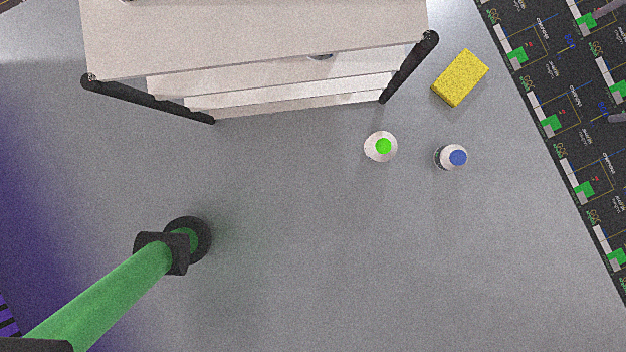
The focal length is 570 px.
Which is the more faraway one, the surface at <201, 116> or the surface at <518, 69>?
(A) the surface at <201, 116>
(B) the surface at <518, 69>
B

Tell me the distance from the camera to the sponge @ <459, 77>.
(A) 1130mm
(B) 600mm
A

Which of these is closer to the viewer: the surface at <35, 226> or the bottle @ <450, 157>?
(A) the bottle @ <450, 157>
(B) the surface at <35, 226>
A

Is the surface at <29, 5> more distant from the camera than 800mm?
(A) Yes
(B) No
A

From the camera, how far is the surface at <123, 37>?
(A) 324mm
(B) 595mm
B

Camera-to-surface at <387, 98> range?
(A) 1057mm
(B) 360mm
(C) 1813mm
(D) 617mm
A

